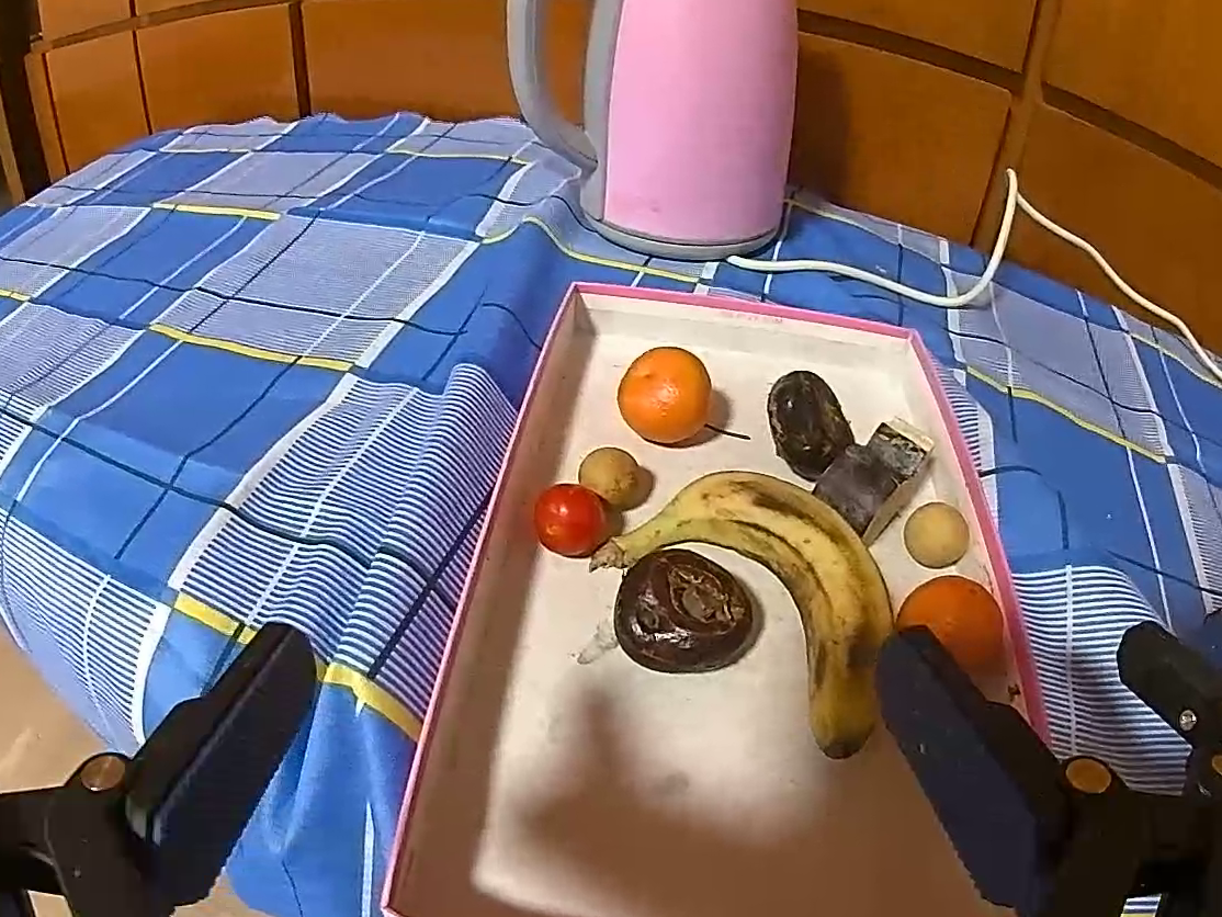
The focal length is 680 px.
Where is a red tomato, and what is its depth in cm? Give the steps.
Pixel: (572, 523)
Edge pixels: (533, 519), (608, 519)
Span in pixels = 608 - 533 = 75 px
Actual span ≈ 2.6 cm
Distance = focal length · actual span / span in pixels = 680 · 2.6 / 75 = 23.6 cm
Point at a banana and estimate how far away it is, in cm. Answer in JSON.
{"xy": [766, 518], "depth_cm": 23.6}
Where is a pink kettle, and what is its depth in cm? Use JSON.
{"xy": [681, 147], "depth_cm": 38.1}
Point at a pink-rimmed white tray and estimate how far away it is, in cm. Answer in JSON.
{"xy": [620, 819], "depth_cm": 17.4}
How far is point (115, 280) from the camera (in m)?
0.411
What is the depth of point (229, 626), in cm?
21.3
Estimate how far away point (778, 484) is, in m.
0.246
